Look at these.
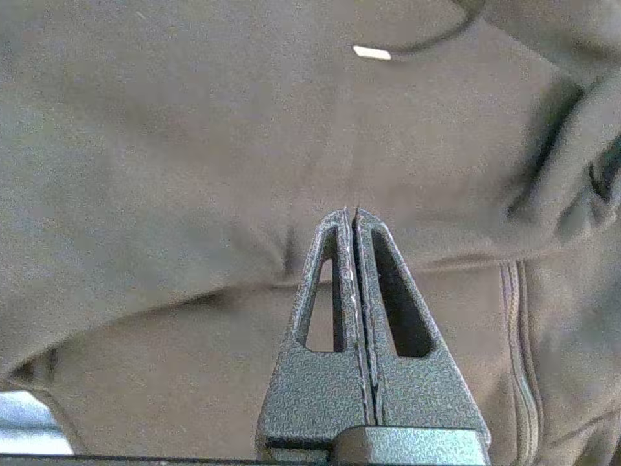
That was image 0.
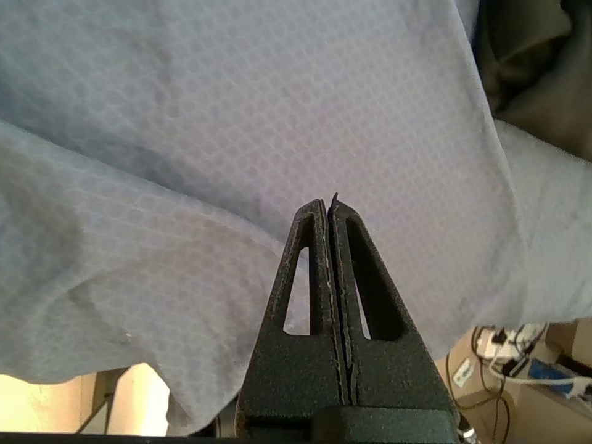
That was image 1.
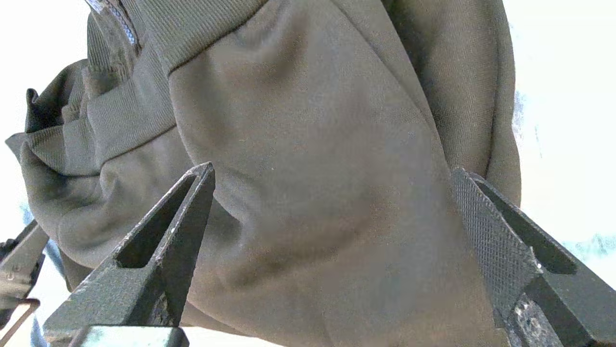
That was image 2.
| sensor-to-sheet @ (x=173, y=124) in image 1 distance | 7 in |
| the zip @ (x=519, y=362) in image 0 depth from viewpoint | 11 in |
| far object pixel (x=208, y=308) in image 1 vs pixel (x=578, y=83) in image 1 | Pixel (x=578, y=83) in image 1 |
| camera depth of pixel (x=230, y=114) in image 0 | 7 in |
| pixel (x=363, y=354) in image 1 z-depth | 3 in |
